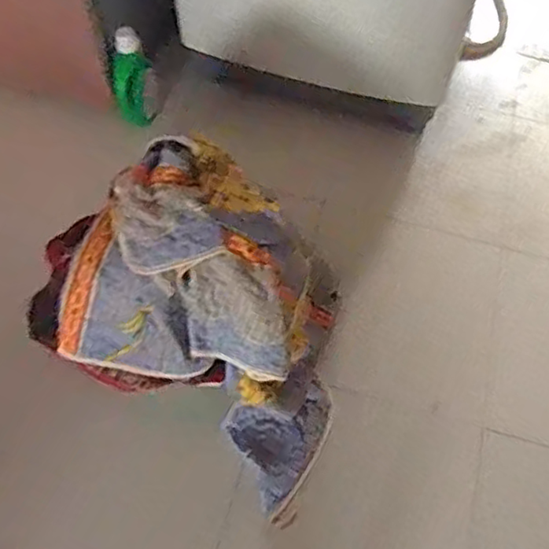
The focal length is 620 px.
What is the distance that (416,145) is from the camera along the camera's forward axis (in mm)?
1944

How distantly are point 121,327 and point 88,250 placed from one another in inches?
6.36

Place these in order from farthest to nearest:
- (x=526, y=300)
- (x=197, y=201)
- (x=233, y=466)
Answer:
1. (x=526, y=300)
2. (x=233, y=466)
3. (x=197, y=201)

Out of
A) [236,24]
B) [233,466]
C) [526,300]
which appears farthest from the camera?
[236,24]

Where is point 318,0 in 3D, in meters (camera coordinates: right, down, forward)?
(0.137, -0.849, 1.827)

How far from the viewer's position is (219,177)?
4.002 ft

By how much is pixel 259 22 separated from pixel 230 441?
124.4 centimetres

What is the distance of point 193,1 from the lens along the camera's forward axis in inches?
72.16

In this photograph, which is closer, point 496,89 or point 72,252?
point 72,252

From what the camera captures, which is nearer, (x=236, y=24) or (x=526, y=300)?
(x=526, y=300)

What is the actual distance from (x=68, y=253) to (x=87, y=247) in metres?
0.048

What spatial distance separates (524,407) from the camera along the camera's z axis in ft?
5.337

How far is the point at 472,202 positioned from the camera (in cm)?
182.3

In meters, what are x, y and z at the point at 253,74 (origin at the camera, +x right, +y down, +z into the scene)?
(-0.067, -0.665, 1.991)

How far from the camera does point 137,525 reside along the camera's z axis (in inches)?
55.95

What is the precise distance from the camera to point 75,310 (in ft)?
4.035

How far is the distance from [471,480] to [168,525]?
2.300 ft

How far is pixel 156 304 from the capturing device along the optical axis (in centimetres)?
121.3

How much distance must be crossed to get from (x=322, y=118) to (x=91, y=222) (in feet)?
3.364

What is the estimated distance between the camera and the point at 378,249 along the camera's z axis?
1918 mm

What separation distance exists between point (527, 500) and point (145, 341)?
3.055 feet

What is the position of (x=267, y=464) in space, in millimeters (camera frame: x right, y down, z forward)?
(-12, 408, 1435)

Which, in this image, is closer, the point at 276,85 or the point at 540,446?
the point at 540,446
